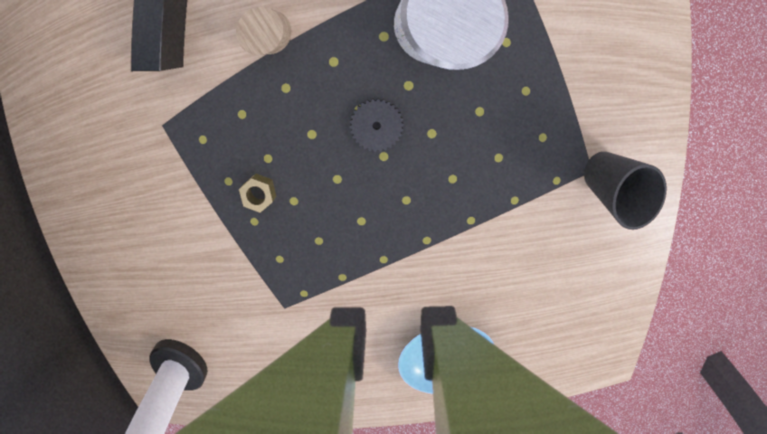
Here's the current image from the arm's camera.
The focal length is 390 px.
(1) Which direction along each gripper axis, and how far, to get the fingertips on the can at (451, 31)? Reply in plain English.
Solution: The three-part move needed to put the fingertips on the can at (451, 31) is 3.9 cm to the right, 8.1 cm up and 18.2 cm forward.
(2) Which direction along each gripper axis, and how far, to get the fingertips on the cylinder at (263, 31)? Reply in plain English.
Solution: The three-part move needed to put the fingertips on the cylinder at (263, 31) is 10.9 cm to the left, 8.7 cm up and 25.4 cm forward.
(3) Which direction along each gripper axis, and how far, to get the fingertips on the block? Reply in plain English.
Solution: The three-part move needed to put the fingertips on the block is 20.6 cm to the left, 9.6 cm up and 23.8 cm forward.
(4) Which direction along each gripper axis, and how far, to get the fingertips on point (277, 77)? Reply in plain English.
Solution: The three-part move needed to put the fingertips on point (277, 77) is 10.8 cm to the left, 4.2 cm up and 28.7 cm forward.
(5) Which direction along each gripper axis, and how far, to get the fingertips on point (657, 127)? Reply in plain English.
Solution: The three-part move needed to put the fingertips on point (657, 127) is 30.8 cm to the right, 0.6 cm up and 29.9 cm forward.
